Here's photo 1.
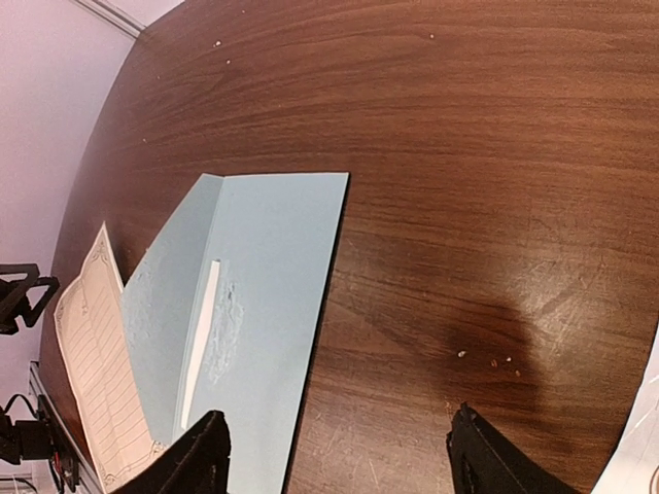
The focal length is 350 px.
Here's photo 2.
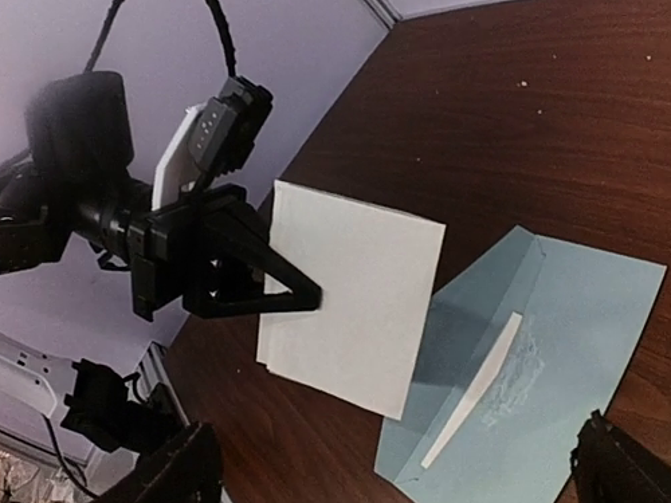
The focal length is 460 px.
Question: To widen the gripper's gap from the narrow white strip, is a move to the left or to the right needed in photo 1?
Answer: right

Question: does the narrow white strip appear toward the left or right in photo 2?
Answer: right

